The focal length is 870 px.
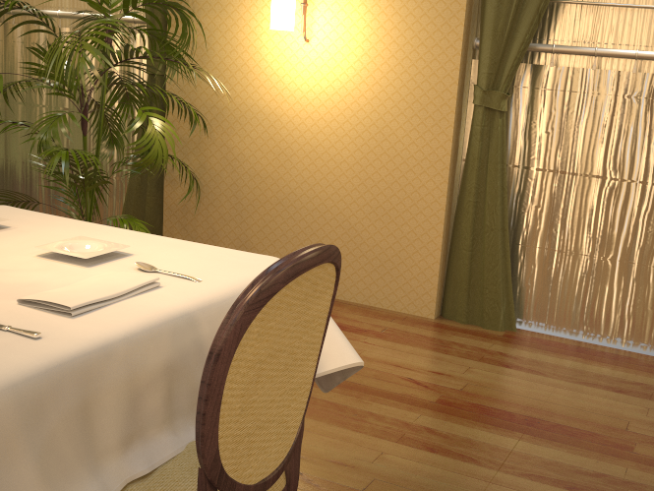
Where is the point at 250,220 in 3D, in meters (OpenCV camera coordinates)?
(-0.41, -0.13, 4.67)

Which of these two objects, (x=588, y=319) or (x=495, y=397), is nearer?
(x=495, y=397)

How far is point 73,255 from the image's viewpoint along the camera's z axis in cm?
202

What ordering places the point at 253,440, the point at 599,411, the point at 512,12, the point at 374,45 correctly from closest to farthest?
the point at 253,440 < the point at 599,411 < the point at 512,12 < the point at 374,45

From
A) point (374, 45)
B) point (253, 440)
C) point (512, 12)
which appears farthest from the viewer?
point (374, 45)

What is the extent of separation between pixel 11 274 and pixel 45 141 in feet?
7.16

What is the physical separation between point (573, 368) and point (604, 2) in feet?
5.35

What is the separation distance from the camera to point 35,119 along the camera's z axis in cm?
546

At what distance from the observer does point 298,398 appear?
1.71 metres

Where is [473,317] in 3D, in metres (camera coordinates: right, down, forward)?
(0.71, 0.35, 4.23)

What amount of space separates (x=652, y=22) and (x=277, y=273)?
303 centimetres

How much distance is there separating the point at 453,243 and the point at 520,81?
83 centimetres

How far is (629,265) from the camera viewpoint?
13.1 ft

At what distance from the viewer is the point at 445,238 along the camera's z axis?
423 centimetres

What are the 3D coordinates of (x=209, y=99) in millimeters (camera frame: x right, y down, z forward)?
(-621, -772, 4654)

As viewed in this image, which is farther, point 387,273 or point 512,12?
point 387,273

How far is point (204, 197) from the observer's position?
478 centimetres

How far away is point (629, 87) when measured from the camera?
3.86 m

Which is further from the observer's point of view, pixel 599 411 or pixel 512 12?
pixel 512 12

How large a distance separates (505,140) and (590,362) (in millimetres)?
1082

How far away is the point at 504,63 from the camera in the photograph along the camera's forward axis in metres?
3.96

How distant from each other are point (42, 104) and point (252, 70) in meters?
1.65

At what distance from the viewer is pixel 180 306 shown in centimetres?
179
